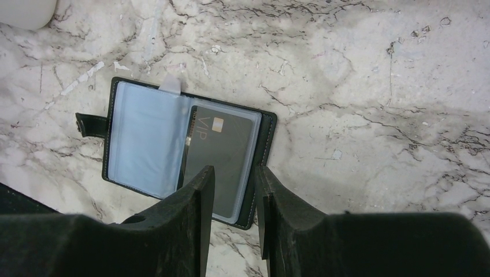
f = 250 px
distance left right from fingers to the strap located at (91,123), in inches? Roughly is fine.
Left: 5 in
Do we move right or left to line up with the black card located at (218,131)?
Left
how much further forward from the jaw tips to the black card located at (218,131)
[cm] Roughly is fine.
5 cm
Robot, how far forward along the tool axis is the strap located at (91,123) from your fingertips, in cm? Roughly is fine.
7 cm
